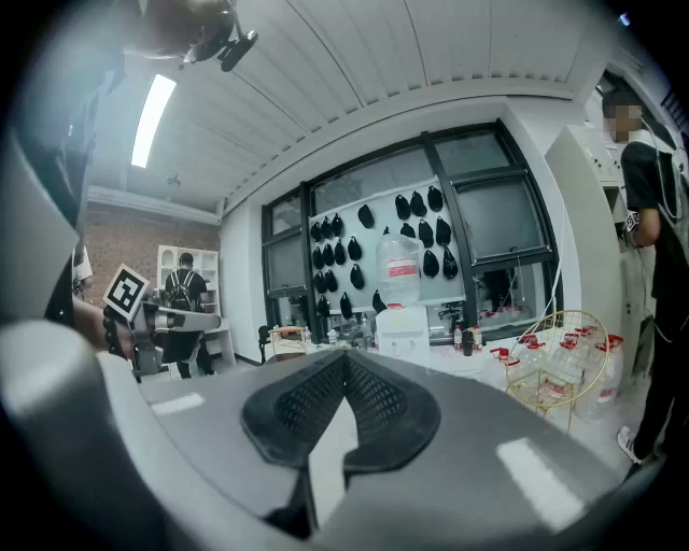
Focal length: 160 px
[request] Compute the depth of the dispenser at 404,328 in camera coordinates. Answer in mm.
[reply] 864 mm from the camera.
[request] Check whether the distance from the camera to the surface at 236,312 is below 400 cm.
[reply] Yes.
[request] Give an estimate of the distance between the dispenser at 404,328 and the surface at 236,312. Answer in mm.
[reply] 2535 mm
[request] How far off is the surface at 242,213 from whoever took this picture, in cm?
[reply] About 224.4 cm from the camera.
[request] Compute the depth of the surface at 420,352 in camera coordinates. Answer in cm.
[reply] That's 83.5 cm.
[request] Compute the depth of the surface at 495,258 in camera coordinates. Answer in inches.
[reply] Maybe 43.4 in.
